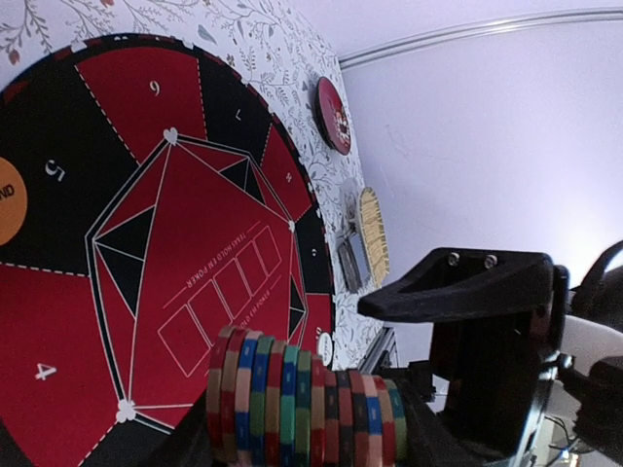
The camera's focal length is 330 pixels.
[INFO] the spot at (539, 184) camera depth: 0.669 metres.
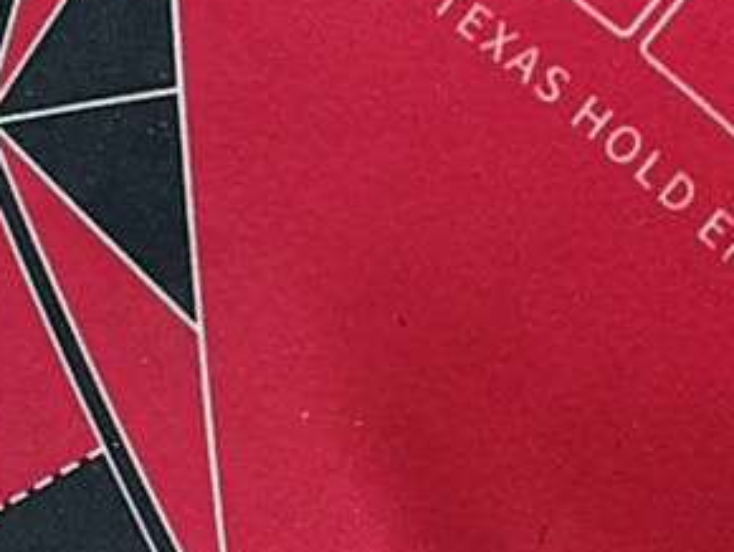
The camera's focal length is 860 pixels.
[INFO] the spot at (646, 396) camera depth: 0.125 metres.
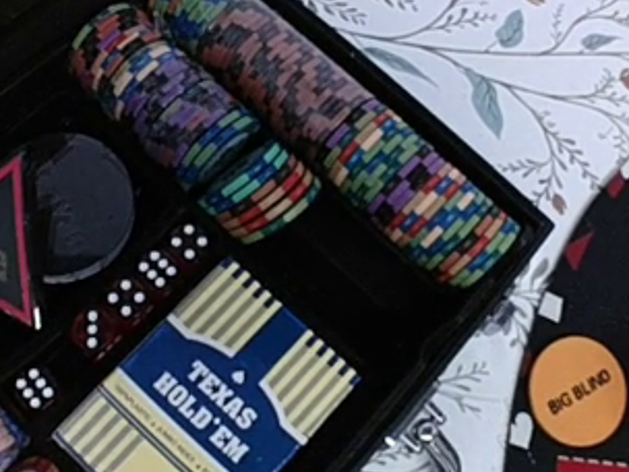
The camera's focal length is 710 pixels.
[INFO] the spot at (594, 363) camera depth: 0.291 metres.
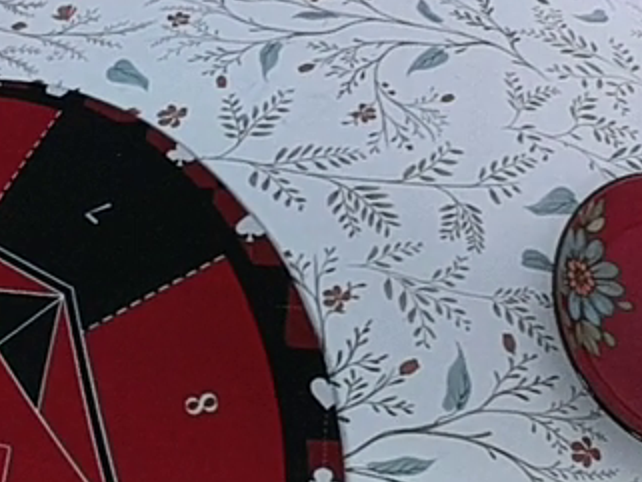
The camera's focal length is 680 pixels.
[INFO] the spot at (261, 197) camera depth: 0.348 metres.
